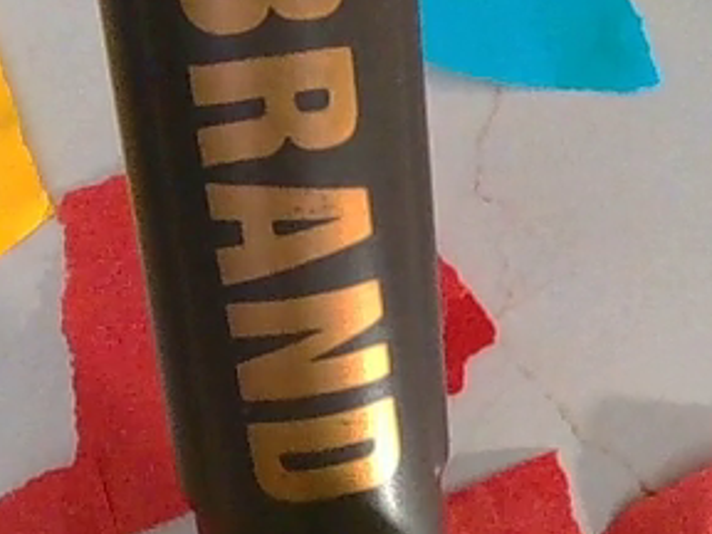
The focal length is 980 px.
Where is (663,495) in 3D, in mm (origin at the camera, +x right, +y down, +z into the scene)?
(45, 33, 141)

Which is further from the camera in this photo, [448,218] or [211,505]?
[448,218]

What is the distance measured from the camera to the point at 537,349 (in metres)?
0.144

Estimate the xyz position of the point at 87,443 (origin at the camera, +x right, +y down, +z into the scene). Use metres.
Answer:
(-0.038, 0.025, 0.137)

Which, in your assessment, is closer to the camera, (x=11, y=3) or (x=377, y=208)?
(x=377, y=208)

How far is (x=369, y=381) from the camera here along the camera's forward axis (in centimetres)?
7.1

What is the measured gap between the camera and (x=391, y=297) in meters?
0.071

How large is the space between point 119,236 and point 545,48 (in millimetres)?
71

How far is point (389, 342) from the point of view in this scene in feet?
0.235

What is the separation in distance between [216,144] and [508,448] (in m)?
0.090

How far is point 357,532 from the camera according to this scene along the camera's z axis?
0.073 metres

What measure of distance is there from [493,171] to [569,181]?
0.039ft

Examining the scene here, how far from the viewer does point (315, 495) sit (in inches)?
2.82

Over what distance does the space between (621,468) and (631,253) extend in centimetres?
3.2

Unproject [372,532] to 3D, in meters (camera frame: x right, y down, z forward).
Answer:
(0.001, 0.020, 0.073)

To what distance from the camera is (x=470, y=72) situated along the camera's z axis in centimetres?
15.0

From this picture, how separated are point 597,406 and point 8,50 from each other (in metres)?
0.102

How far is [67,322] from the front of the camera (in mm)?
139

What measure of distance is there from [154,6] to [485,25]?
9.4 cm

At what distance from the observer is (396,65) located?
69 mm
